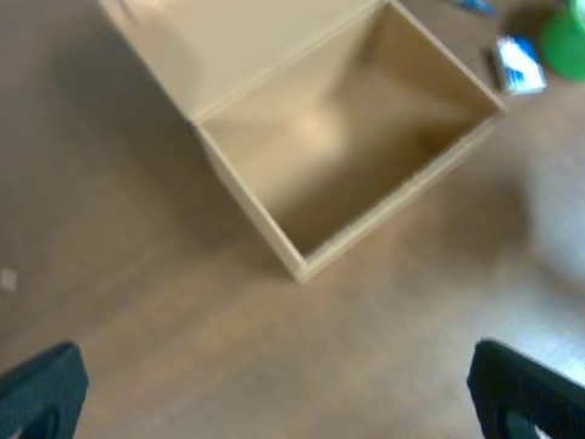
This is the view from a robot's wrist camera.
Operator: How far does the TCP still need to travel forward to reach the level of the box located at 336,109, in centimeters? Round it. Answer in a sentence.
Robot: The axial distance from the jaws to the box located at 336,109 is 34 cm.
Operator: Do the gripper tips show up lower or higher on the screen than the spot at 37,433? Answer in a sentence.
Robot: In the photo, the gripper tips appear higher than the spot at 37,433.
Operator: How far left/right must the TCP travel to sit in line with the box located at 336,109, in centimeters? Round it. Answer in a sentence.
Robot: Compared with the fingertips, the box located at 336,109 sits off to the side by 6 cm to the right.
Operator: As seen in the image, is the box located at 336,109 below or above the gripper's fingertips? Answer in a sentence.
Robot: In the image, the box located at 336,109 is above the gripper's fingertips.
